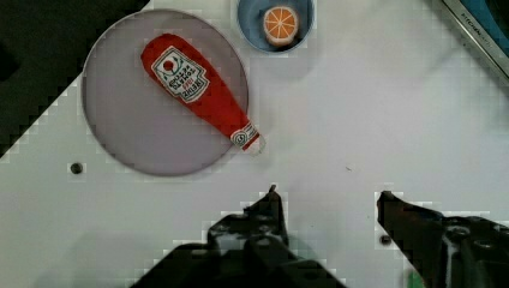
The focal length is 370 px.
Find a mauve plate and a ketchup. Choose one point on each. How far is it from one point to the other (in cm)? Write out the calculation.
Mauve plate: at (131, 131), depth ≈ 53.1 cm
Ketchup: at (198, 90), depth ≈ 50.8 cm
Gap in the image plane ≈ 11.4 cm
Depth gap = 53.1 - 50.8 = 2.3 cm
Total distance = √(gap in the image plane² + depth gap²) = √(11.4² + 2.3²) = 11.6 cm
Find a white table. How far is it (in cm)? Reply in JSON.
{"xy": [360, 120], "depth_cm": 56.1}
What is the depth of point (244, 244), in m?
0.11
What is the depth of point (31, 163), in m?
0.54
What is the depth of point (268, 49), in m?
0.54
